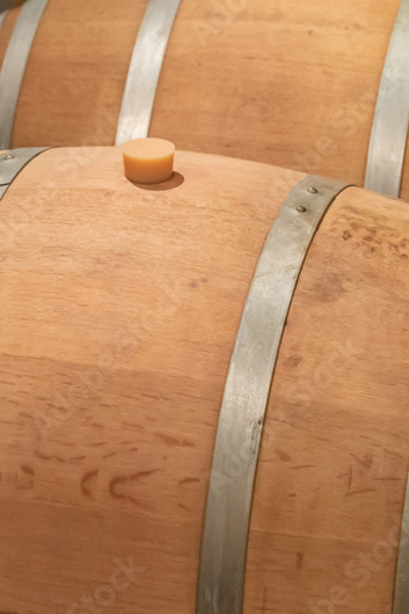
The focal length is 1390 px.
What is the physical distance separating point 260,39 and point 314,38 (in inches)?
4.0

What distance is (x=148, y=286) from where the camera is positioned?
190cm

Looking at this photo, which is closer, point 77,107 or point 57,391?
point 57,391

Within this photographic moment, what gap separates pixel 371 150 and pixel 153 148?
0.55 metres

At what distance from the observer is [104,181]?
2.08m

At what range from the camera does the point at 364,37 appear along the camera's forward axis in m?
2.55

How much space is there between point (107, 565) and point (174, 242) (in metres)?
0.45

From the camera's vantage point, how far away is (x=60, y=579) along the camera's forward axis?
184cm

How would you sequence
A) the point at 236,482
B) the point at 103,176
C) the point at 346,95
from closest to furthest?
the point at 236,482 < the point at 103,176 < the point at 346,95

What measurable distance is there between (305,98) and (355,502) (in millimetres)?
945

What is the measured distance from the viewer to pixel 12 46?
2715 millimetres

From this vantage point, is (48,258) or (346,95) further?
(346,95)

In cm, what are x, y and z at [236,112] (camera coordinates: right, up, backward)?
(6, 35, -251)

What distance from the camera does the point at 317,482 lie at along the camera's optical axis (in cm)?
180

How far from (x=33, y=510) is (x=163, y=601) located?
20 centimetres

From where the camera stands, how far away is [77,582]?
6.02 feet

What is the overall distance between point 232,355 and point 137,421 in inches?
5.9

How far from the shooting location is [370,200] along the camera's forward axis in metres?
2.13

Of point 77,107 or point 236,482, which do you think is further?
point 77,107

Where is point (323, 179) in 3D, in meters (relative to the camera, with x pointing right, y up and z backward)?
(0.18, 0.20, -2.14)

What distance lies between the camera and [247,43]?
2.56 meters

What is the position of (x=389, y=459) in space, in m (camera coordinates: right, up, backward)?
(0.23, -0.19, -1.79)

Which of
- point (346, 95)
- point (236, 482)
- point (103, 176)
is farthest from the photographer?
point (346, 95)
